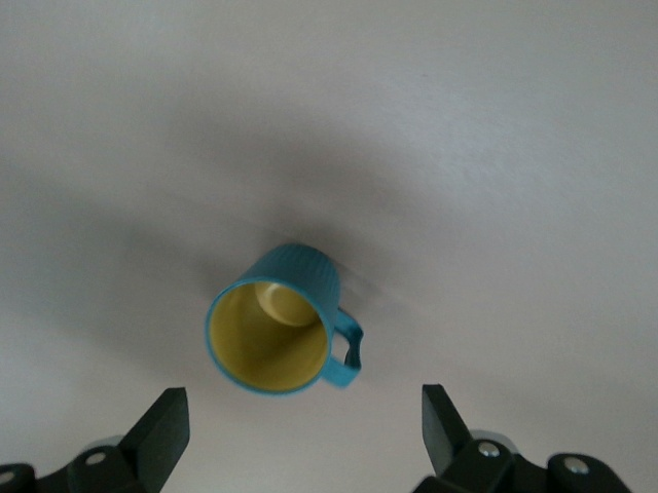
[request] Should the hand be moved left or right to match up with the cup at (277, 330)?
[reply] Left
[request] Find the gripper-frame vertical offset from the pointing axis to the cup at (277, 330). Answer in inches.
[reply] Down 1.0 inches
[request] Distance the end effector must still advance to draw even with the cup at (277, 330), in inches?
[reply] Approx. 6.3 inches
